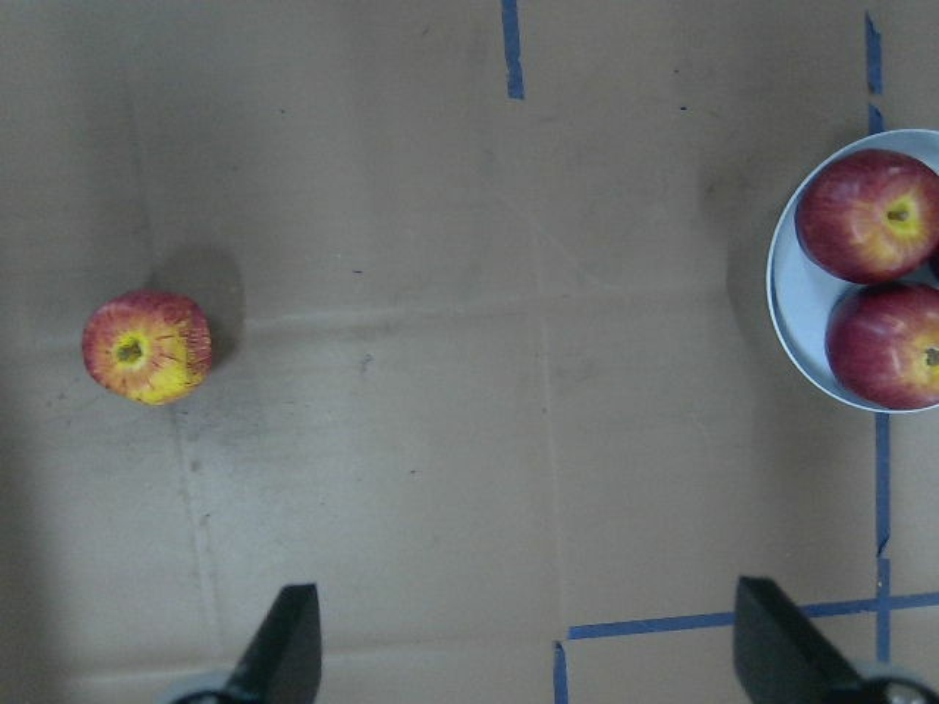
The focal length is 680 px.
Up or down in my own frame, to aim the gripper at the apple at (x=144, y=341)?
The gripper should go up.
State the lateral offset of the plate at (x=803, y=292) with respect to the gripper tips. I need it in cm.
That's 21cm right.
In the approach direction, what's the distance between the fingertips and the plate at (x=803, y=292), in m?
About 0.30m.
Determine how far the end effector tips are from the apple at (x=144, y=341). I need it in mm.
Approximately 316mm.
